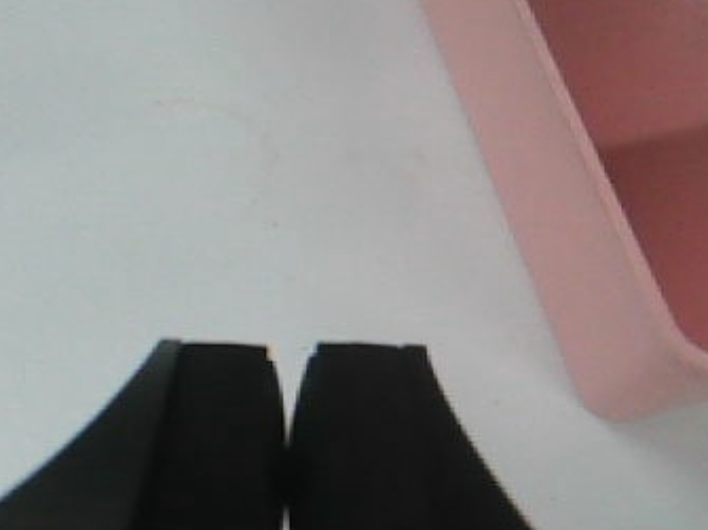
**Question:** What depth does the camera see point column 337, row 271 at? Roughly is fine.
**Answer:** approx. 35 centimetres

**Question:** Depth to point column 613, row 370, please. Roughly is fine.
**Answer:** approx. 30 centimetres

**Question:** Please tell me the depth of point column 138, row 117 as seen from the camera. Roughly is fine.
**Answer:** approx. 36 centimetres

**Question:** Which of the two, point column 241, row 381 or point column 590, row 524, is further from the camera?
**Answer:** point column 590, row 524

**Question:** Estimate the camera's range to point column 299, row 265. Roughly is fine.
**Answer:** approx. 35 centimetres

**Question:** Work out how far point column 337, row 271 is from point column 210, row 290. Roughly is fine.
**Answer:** approx. 4 centimetres

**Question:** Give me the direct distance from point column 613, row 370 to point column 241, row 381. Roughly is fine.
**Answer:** approx. 21 centimetres

